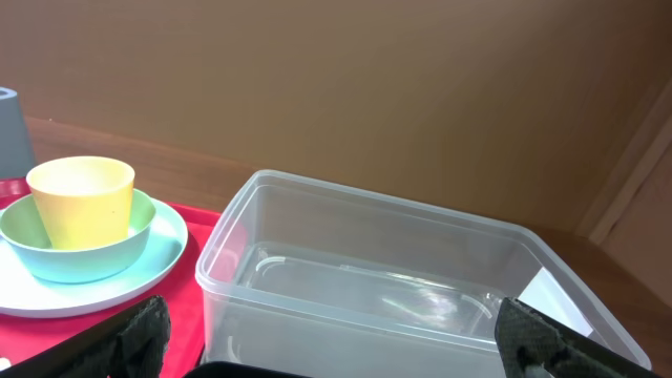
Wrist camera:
Measured at the fingertips, my distance to the yellow cup is 31.2 cm.
I need to move sideways to line up with the light blue plate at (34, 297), and the move is 24.3 cm left.
Looking down the gripper's axis, the fingertips are behind the light blue plate by 13.8 cm.
